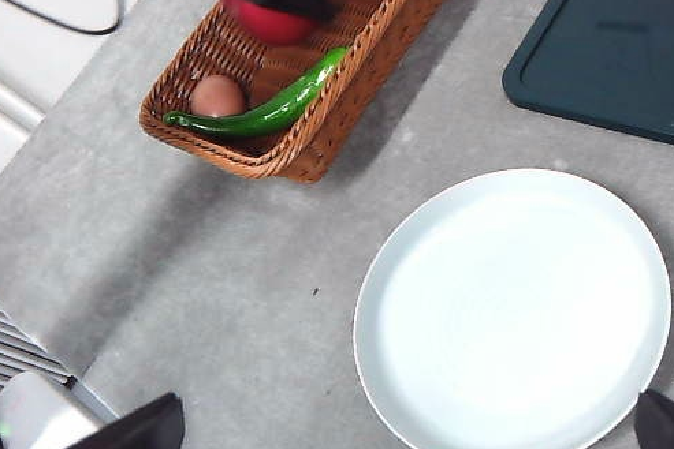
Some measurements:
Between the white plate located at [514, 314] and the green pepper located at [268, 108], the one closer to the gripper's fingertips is the white plate.
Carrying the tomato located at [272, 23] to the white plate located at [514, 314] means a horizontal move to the right in the frame.
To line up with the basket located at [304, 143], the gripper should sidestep left.
